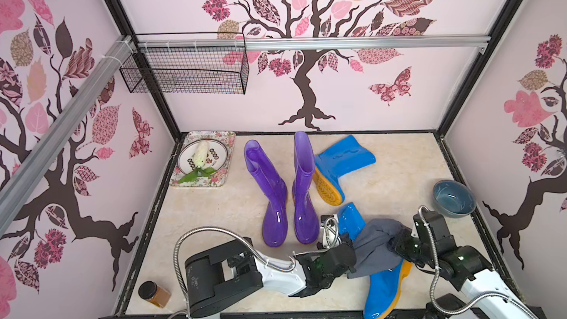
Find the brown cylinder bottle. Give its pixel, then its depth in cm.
(154, 294), 73.4 cm
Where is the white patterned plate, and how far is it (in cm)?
(218, 153), 114.9 cm
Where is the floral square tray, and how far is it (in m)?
(205, 158), 1.098 m
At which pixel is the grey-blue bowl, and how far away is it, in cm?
(452, 200), 100.4 cm
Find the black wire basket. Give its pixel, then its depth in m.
(213, 71), 0.821 m
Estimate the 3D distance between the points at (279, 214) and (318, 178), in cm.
19.8
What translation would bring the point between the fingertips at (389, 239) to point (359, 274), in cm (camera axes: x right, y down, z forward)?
-9.8, 8.4, -4.3
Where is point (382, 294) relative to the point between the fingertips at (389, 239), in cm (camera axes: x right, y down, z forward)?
-4.5, 12.4, -7.8
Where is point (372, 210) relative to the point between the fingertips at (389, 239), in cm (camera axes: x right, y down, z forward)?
-1.0, -6.0, 15.5
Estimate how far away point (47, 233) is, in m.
0.627
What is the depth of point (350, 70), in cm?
106.0
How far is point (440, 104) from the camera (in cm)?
121.1
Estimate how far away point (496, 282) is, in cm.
52.2
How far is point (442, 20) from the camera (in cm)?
91.5
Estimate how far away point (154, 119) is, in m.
1.098
